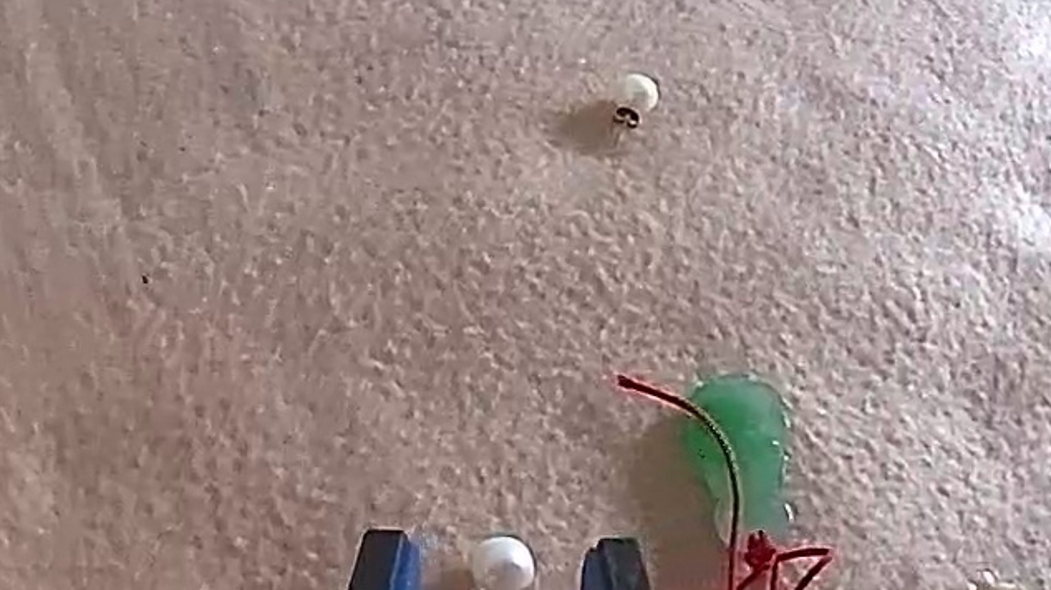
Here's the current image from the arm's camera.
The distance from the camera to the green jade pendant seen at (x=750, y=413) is 162mm.
